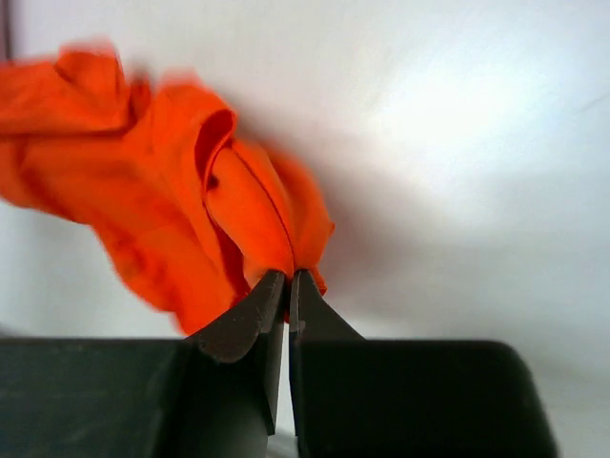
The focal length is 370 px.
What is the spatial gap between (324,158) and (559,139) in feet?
0.60

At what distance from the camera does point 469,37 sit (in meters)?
0.28

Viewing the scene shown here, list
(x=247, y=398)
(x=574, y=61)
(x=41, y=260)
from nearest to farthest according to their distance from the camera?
(x=247, y=398), (x=574, y=61), (x=41, y=260)

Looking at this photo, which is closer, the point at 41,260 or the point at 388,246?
the point at 388,246

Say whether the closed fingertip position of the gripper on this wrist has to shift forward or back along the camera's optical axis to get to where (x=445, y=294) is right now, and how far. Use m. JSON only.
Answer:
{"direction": "forward", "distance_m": 0.150}

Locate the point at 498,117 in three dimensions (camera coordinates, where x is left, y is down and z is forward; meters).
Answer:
(-0.144, -0.087, 0.276)

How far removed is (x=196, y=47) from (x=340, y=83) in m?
0.18

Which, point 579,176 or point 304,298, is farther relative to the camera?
point 579,176

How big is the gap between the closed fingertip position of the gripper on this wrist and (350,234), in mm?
193

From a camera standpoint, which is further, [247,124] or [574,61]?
[247,124]

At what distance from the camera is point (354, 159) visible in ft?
1.08

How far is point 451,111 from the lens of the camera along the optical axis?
0.29 meters

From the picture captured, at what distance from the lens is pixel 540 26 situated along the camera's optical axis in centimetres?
26.0

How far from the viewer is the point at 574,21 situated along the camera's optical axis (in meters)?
0.25

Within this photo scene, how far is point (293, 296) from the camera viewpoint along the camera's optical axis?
118mm

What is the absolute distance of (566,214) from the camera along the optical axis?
259 mm

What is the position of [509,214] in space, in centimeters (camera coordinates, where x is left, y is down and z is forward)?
(-15.2, -1.5, 27.6)

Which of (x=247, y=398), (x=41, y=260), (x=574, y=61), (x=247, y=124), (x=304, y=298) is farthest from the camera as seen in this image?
(x=41, y=260)

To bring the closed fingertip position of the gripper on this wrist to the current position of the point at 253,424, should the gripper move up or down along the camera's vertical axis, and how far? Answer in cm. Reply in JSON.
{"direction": "down", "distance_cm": 1.9}

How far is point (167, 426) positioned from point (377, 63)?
0.33 metres

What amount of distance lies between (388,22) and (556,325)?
27.1cm

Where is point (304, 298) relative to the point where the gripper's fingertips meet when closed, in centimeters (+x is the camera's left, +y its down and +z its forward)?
(-0.6, 0.2, -4.2)

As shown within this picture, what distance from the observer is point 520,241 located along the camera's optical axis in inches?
10.74

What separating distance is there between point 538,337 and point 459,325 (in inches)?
2.12

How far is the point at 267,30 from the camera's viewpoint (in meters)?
0.37

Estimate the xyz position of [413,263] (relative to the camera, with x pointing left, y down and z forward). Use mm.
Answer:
(-90, 24, 311)
